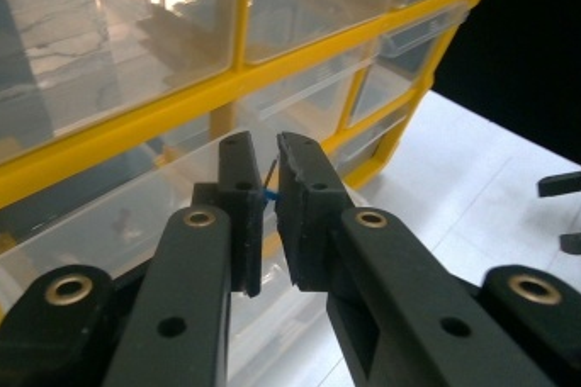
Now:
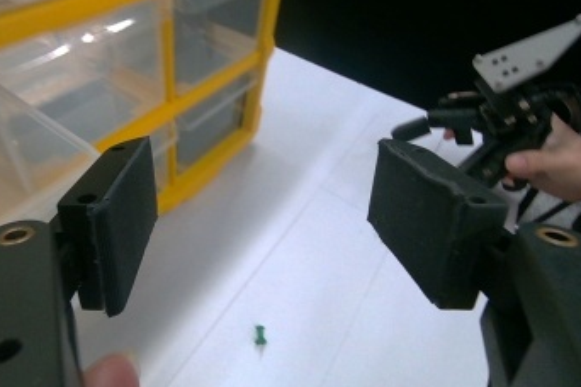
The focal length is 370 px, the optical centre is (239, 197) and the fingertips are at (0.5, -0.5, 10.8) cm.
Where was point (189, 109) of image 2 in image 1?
[349, 140]
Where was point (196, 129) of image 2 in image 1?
[350, 160]
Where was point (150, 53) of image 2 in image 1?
[340, 90]
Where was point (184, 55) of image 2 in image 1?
[362, 92]
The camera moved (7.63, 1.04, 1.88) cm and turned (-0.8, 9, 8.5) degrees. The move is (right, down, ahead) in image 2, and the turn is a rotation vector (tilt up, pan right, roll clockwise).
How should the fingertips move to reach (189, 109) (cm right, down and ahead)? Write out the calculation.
In image 1: (349, 140)
Lens distortion: small
With the camera's turn undone = (349, 140) rotated by (0.8, -9, -8.5) degrees = (279, 126)
Disparity in x = 279 − 189 = 90 px
Pixels from centre = 279 − 239 = 40 px
Depth = (focal length × move right − pixels from centre × move ahead) ÷ disparity = (370 × 7.63 − 40 × 1.88) ÷ 90 = (2823.1 − 75.2) ÷ 90 = 2747.9 ÷ 90 = 30.5 cm
Right of the camera = (x − centre x) × depth ÷ focal length = (189 − 239) × 30.5 ÷ 370 = -4.1 cm
Down from the camera = (y − centre y) × depth ÷ focal length = (109 − 197) × 30.5 ÷ 370 = -7.3 cm
Offset = (right, down, depth) − fingertips = (-4.1, -7.3, 30.5) − (0.5, -0.5, 10.8) = (-4.6, -6.8, 19.7) cm
Between the fingers? no
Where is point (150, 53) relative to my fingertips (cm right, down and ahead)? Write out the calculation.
In image 1: (340, 90)
Lens distortion: small
With the camera's turn undone = (340, 90) rotated by (0.8, -9, -8.5) degrees = (263, 78)
Disparity in x = 263 − 150 = 113 px
Pixels from centre = 263 − 239 = 24 px
Depth = (focal length × move right − pixels from centre × move ahead) ÷ disparity = (370 × 7.63 − 24 × 1.88) ÷ 113 = (2823.1 − 45.12) ÷ 113 = 2777.98 ÷ 113 = 24.6 cm
Right of the camera = (x − centre x) × depth ÷ focal length = (150 − 239) × 24.6 ÷ 370 = -5.9 cm
Down from the camera = (y − centre y) × depth ÷ focal length = (53 − 197) × 24.6 ÷ 370 = -9.6 cm
Offset = (right, down, depth) − fingertips = (-5.9, -9.6, 24.6) − (0.5, -0.5, 10.8) = (-6.4, -9.1, 13.8) cm
Between the fingers? no
